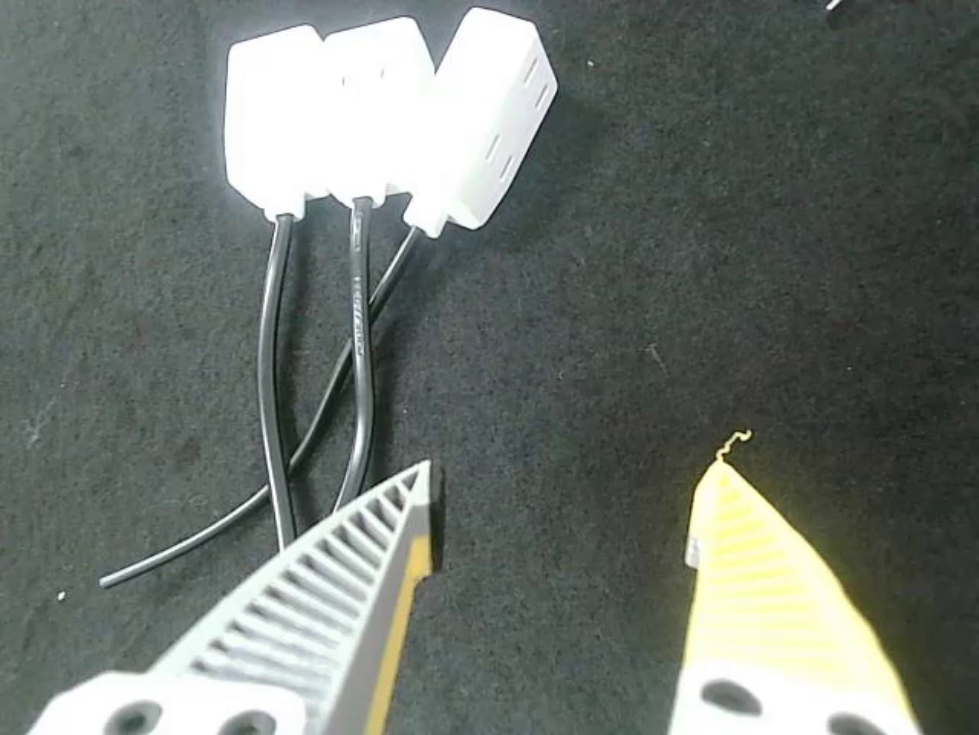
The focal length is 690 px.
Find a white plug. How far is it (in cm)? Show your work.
Location: (494, 88)
Opposite edges: (425, 102), (525, 152)
Apparent size = √((525 - 425)² + (152 - 102)²) = 112 px
True size ≈ 3.0 cm
Distance from the camera = focal length × true size / apparent size = 690 × 3.0 / 112 = 18.5 cm
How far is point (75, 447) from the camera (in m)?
0.210
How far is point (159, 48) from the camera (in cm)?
24.2
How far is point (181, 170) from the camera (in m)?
0.225
